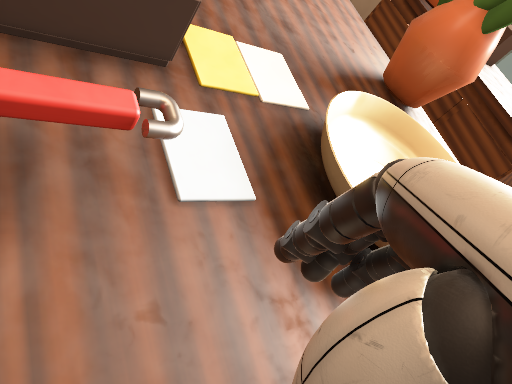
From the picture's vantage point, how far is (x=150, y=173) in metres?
0.415

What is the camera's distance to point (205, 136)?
0.482 meters

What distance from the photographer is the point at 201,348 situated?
0.341 metres

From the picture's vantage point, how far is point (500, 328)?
3.25 inches

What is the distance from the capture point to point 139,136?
43.5cm

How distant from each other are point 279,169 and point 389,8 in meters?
1.775

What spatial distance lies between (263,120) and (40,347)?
0.396 m

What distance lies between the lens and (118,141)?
41.6cm

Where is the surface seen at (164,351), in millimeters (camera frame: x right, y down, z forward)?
(-73, 127, 323)

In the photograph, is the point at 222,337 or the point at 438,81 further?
the point at 438,81

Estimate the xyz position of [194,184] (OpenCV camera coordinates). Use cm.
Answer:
(-6.5, -0.8, 43.0)

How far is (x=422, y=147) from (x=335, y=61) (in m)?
0.260

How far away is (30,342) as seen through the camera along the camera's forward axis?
0.278m

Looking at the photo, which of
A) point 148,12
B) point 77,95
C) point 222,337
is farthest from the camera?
point 148,12

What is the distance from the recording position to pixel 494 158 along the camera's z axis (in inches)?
62.33

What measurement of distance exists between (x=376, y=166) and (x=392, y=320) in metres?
0.592

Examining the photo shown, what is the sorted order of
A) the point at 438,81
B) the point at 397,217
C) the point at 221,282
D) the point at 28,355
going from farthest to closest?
the point at 438,81
the point at 221,282
the point at 28,355
the point at 397,217

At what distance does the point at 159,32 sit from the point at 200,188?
19.6cm

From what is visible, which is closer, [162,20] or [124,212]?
[124,212]

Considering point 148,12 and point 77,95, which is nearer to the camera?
point 77,95

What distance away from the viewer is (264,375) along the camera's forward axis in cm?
35.7

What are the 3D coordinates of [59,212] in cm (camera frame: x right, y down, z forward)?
(-16.6, 1.7, 34.1)

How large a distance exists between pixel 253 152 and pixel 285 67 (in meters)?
0.235
